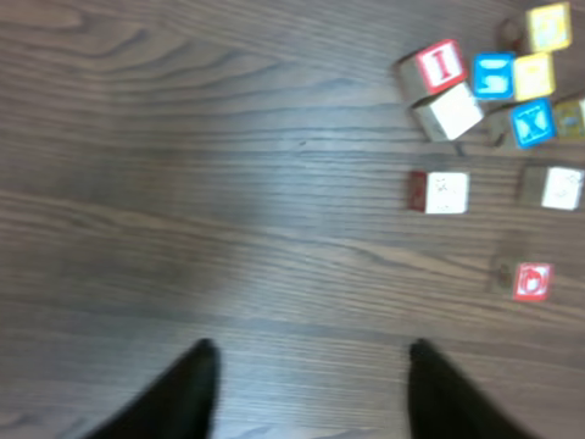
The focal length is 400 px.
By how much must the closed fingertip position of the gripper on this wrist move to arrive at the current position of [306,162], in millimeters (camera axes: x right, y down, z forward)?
(8, -76, 201)

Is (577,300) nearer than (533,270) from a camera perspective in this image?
No

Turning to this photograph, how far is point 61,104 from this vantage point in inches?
10.52

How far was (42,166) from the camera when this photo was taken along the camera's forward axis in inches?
10.68

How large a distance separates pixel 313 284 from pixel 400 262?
0.240 feet

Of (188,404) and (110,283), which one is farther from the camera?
(110,283)

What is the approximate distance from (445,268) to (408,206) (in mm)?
64

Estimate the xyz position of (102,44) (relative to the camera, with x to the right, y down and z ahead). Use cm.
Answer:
(-12.5, -11.6, 26.5)

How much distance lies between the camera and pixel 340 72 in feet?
0.95

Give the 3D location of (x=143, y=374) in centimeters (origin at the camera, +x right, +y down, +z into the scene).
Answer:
(-11.3, 11.8, 30.3)

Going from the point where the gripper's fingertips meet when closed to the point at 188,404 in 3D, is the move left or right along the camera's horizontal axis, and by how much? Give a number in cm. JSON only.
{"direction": "left", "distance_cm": 2.1}

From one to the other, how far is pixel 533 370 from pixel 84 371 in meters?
0.38

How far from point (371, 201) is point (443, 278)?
0.09 meters

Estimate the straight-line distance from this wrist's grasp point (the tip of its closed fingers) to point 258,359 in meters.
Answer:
0.23

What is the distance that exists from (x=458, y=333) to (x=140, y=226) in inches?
10.82

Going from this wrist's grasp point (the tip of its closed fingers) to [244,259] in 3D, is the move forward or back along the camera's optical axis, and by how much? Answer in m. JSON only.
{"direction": "forward", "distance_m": 0.205}

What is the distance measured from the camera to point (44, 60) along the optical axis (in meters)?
0.26

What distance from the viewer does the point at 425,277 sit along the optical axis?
0.33m

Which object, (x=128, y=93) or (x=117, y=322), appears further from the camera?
(x=117, y=322)

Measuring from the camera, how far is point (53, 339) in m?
0.29

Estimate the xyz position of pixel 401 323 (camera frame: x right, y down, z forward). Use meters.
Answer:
(0.092, 0.087, 0.328)

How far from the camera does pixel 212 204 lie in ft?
0.95

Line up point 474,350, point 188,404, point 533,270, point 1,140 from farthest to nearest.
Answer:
point 474,350
point 533,270
point 1,140
point 188,404

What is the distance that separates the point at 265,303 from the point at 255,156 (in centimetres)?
11.2

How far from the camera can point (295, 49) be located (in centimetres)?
28.3

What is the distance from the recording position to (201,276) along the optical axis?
0.977 feet

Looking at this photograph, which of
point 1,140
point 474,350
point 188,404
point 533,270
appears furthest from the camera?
point 474,350
